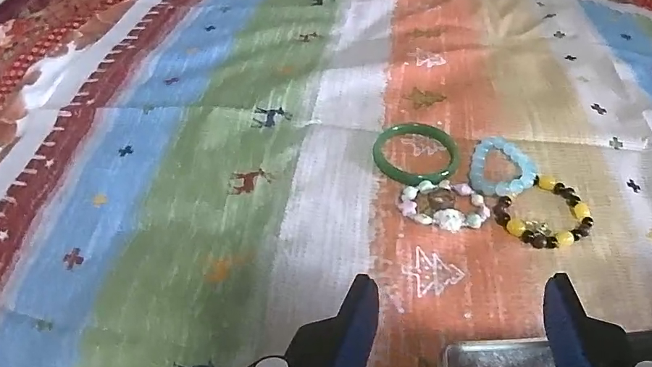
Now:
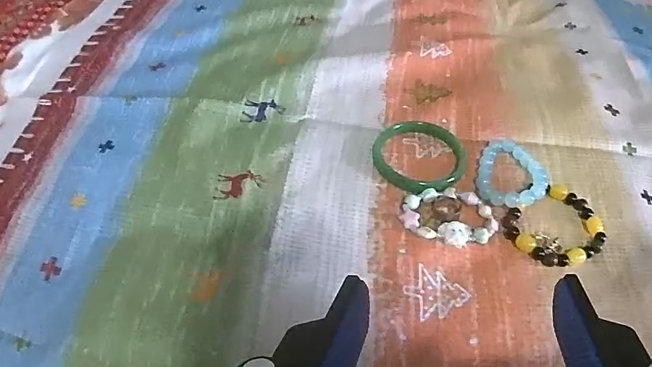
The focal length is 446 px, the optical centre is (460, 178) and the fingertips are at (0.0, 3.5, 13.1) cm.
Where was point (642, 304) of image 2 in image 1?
[630, 281]
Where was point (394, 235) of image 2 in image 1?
[393, 222]
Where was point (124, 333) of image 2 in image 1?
[142, 311]
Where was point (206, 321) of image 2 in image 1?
[219, 299]
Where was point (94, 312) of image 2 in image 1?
[113, 296]
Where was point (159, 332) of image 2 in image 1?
[176, 310]
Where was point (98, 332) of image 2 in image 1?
[117, 312]
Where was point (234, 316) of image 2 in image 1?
[246, 294]
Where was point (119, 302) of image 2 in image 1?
[138, 285]
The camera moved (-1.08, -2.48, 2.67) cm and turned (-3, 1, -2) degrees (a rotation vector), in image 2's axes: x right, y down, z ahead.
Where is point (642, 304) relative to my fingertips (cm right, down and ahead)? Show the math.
In image 1: (630, 281)
Lens distortion: too large to triangulate
Estimated depth ≈ 29.9 cm
Right of the camera ≈ 13.4 cm
Down from the camera ≈ 9.2 cm
Offset = (right, down, depth) - fingertips = (13.4, 9.2, 29.9) - (0.0, 3.5, 13.1) = (13.4, 5.7, 16.8) cm
If I closed now, would that point be between the fingertips? no
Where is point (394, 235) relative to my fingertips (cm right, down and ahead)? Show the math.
In image 1: (393, 222)
Lens distortion: small
With the camera's turn undone = (393, 222) rotated by (3, -1, 2) degrees = (384, 196)
Parallax in y = 196 - 235 = -39 px
Pixels from centre = 196 - 178 = 18 px
Depth = (focal length * move down - pixels from centre * move ahead) / parallax = (446 * (-2.48) - 18 * 2.67) / (-39) = (-1106.08 - 48.06) / (-39) = -1154.14 / (-39) = 29.6 cm
Right of the camera = (x - centre x) * depth / focal length = (394 - 460) * 29.6 / 446 = -4.4 cm
Down from the camera = (y - centre y) * depth / focal length = (235 - 178) * 29.6 / 446 = 3.8 cm
Offset = (right, down, depth) - fingertips = (-4.4, 3.8, 29.6) - (0.0, 3.5, 13.1) = (-4.4, 0.3, 16.5) cm
If I closed now, would that point be between the fingertips? no
